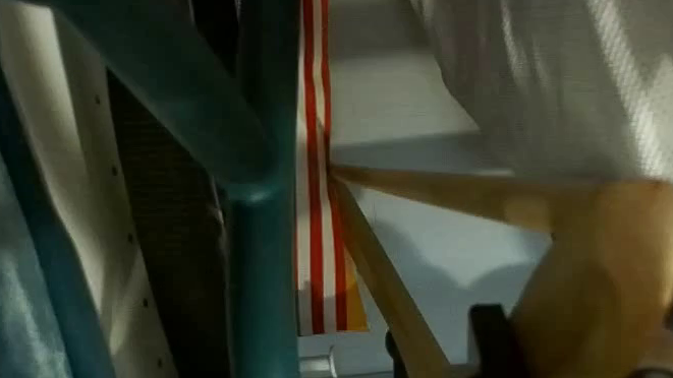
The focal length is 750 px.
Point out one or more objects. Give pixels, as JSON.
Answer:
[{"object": "teal hanger", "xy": [267, 316]}, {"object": "wooden hanger", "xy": [608, 267]}]

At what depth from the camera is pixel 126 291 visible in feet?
1.090

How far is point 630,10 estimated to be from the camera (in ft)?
0.702

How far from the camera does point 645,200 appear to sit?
0.120 metres

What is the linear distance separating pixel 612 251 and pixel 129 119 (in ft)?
0.714

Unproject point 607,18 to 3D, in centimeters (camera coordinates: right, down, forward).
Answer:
(8.2, -5.1, 22.6)

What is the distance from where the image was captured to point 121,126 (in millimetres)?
299

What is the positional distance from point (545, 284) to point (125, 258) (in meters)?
0.233

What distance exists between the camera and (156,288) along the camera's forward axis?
30.8 cm

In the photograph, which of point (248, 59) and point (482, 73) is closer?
point (248, 59)

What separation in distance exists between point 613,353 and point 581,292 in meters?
0.012

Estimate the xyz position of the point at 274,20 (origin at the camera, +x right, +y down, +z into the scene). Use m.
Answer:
(-0.018, -0.050, 0.233)

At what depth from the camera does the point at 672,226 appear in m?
0.119

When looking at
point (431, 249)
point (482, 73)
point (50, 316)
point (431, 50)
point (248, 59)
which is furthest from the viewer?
point (431, 249)

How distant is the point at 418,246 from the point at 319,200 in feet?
0.571

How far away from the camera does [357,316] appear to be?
46.3 centimetres

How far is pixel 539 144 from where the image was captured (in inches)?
13.64

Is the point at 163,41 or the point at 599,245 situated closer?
the point at 599,245
